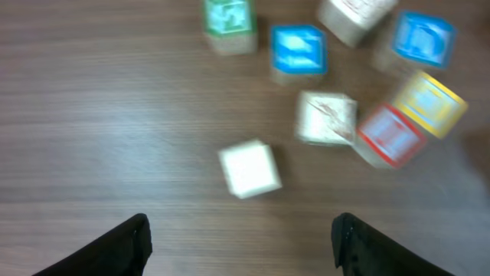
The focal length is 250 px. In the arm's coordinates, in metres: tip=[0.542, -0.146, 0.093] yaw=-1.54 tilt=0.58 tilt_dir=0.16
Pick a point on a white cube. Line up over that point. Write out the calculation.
White cube: pixel (247, 159)
Going straight down, the gripper lands at: (255, 196)
Gap right in the picture: about -0.005 m
Gap up in the picture: about 0.028 m
Picture right, in the arm's axes = (cos(yaw), sin(yaw)) = (cos(-1.54), sin(-1.54)) = (0.031, -1.000)
Picture up, in the arm's axes = (-sin(yaw), cos(yaw)) = (1.000, 0.031)
Move = gap right * picture right + gap up * picture up = -0.005 * (0.031, -1.000) + 0.028 * (1.000, 0.031) = (0.028, 0.006) m
Target = tip + move = (0.542, -0.146) + (0.028, 0.006) = (0.570, -0.140) m
Distance to move = sqrt(0.028^2 + 0.006^2) = 0.029 m
Lined up already (within 0.02 m)? 0.029 >= 0.02, so no
